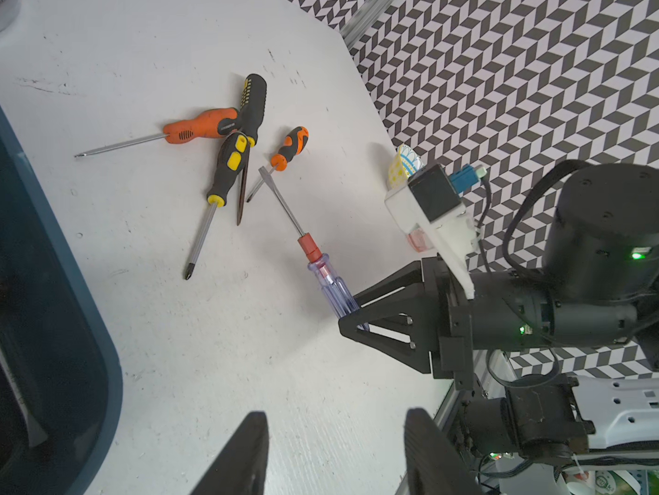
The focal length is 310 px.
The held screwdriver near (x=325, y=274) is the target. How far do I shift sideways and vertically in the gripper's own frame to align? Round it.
1 cm right, 6 cm down
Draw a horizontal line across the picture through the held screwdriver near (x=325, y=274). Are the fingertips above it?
no
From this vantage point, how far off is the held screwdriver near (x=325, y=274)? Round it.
~27 cm
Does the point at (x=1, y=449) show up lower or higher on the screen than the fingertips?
lower
